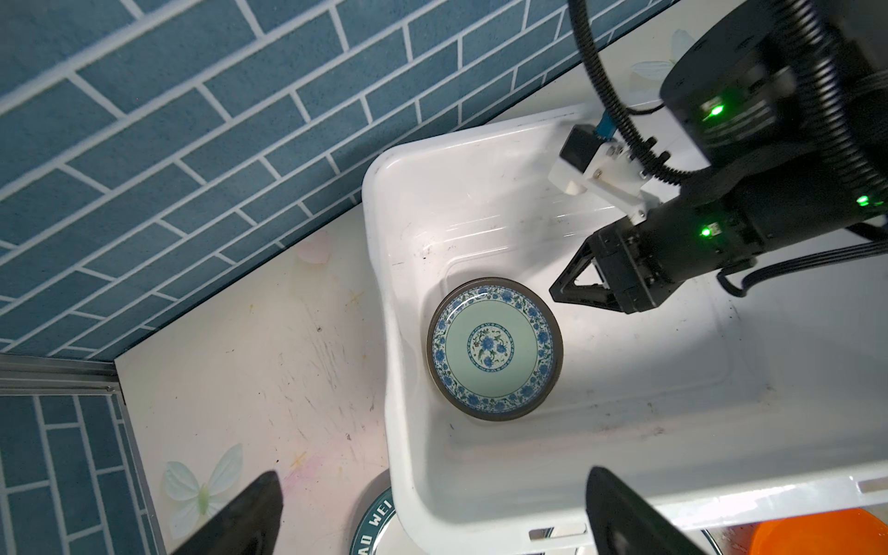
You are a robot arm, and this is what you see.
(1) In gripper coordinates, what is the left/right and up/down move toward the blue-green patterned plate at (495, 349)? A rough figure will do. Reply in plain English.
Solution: The alignment correction needed for the blue-green patterned plate at (495, 349) in the gripper frame is 8 cm right and 12 cm down.
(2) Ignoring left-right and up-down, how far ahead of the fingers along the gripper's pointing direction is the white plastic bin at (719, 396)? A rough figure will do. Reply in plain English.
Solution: Estimated 20 cm.
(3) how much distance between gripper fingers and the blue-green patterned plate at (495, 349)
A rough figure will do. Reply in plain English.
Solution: The fingertips are 28 cm from the blue-green patterned plate at (495, 349).
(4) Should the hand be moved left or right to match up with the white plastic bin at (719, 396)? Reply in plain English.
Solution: I'd say right.
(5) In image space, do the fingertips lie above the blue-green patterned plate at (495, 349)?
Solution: No.
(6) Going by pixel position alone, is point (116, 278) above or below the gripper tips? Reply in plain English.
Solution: Point (116, 278) appears above the gripper tips in the picture.
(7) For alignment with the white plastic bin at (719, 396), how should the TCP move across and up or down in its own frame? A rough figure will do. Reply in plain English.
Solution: The in-plane displacement from the gripper axis to the white plastic bin at (719, 396) amounts to 32 cm right and 15 cm down.
